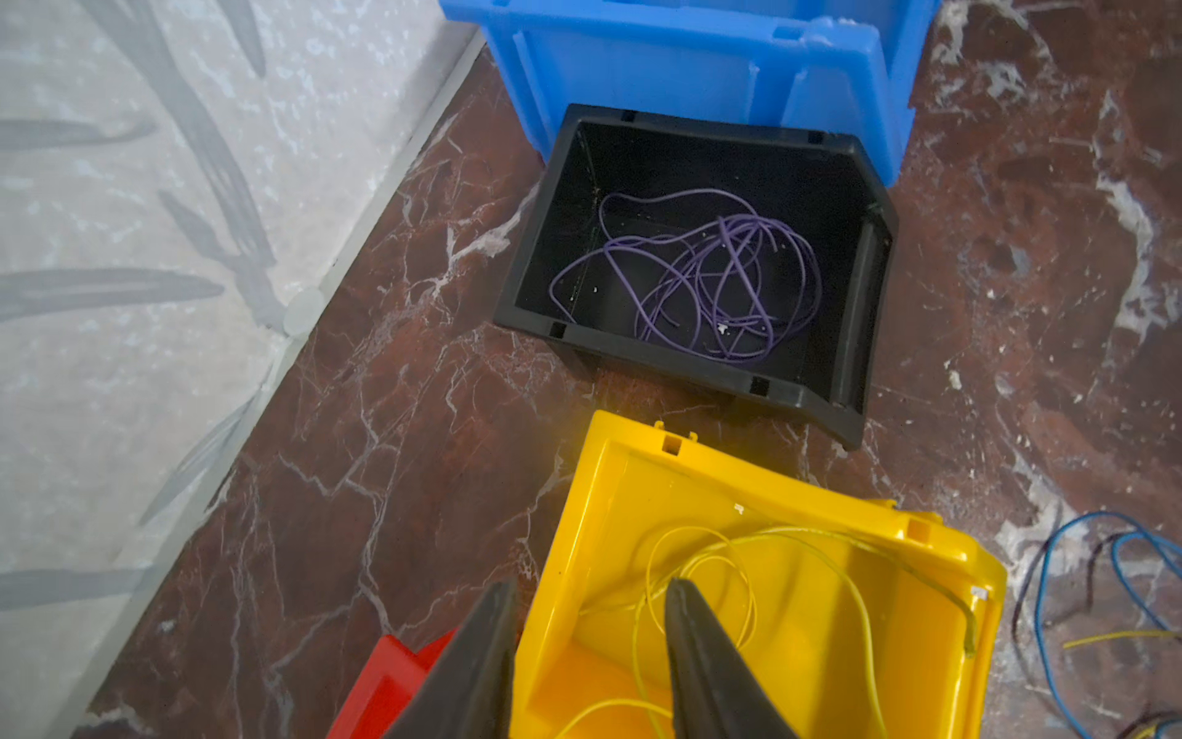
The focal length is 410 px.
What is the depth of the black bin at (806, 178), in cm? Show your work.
True span ≈ 18.1 cm
Opposite edges: (539, 194), (880, 302)
Span in the image = sqrt((880 - 539)^2 + (302 - 194)^2) = 358 px
Depth = focal length * true span / span in the image = 410 * 18.1 / 358 = 20.7 cm
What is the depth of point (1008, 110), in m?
0.26
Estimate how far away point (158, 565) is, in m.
0.30
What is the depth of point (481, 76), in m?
0.35
